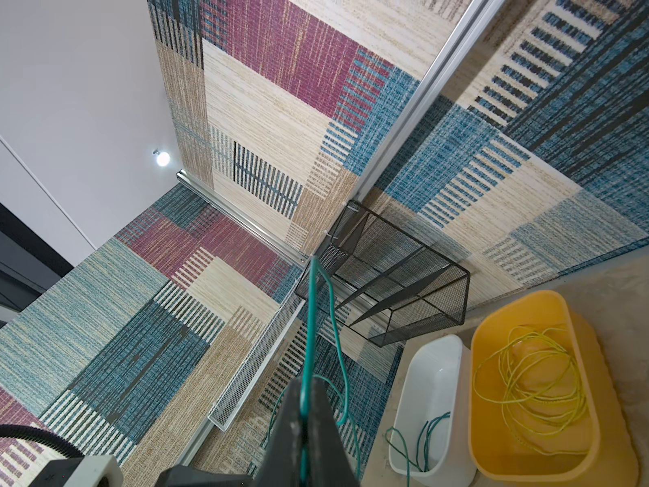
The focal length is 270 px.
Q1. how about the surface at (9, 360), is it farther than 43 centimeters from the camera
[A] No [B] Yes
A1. B

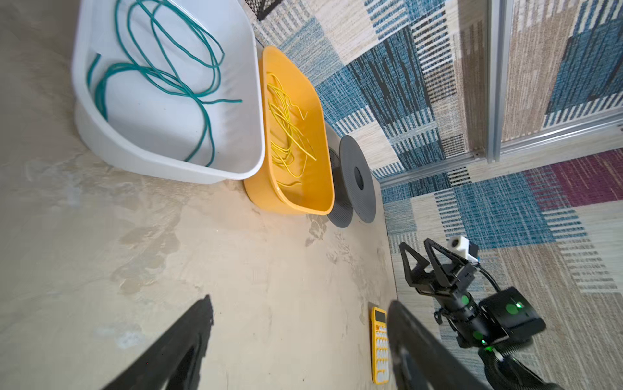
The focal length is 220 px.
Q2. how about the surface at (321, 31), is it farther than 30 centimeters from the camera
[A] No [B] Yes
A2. B

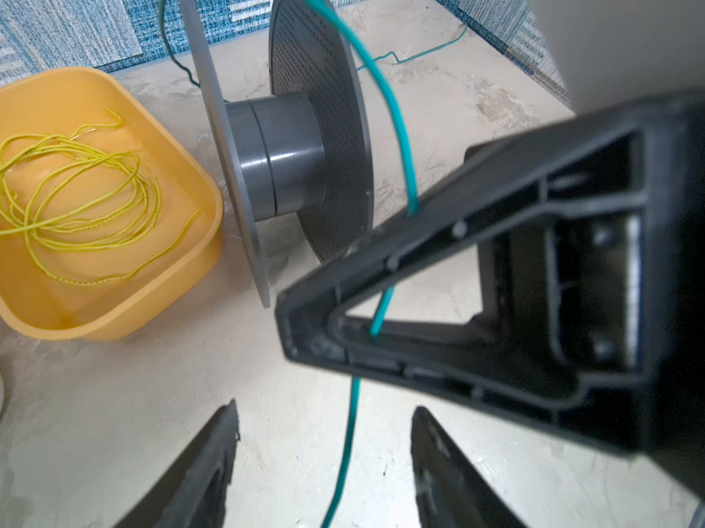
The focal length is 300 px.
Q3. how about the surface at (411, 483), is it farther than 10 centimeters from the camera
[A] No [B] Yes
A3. B

